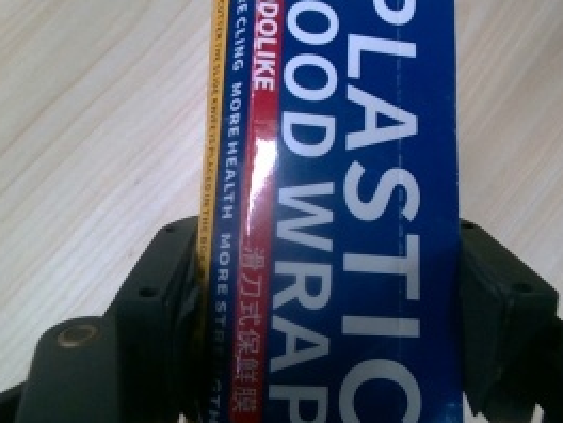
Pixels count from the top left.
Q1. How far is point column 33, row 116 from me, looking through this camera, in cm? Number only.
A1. 23.2

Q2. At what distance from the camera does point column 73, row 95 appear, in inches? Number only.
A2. 9.2

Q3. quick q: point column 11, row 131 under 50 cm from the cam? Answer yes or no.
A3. yes

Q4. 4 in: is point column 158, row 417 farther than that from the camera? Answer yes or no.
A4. no

